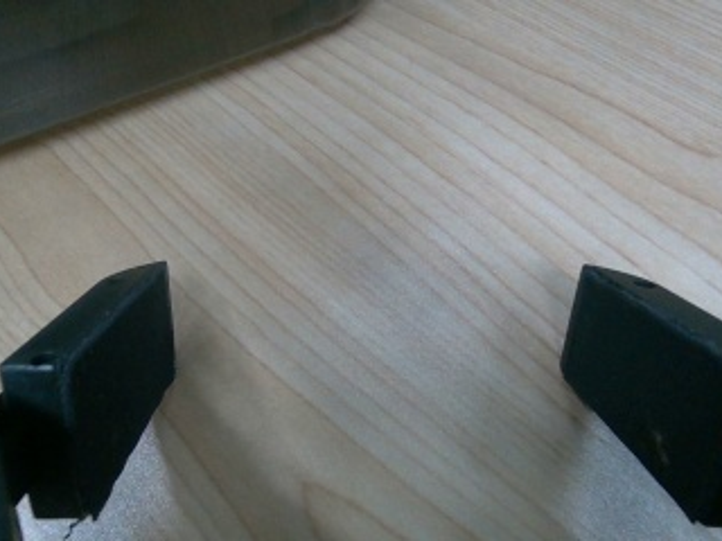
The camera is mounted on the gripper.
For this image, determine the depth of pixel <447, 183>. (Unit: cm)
Depth: 12.5 cm.
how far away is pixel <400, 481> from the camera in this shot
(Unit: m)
The camera is 0.092 m from pixel <400, 481>.
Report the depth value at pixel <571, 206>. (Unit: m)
Approximately 0.124 m.
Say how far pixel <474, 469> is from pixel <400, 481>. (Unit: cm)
approx 1.4 cm
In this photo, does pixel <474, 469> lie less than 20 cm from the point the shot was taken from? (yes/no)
Yes
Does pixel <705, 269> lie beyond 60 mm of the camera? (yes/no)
Yes
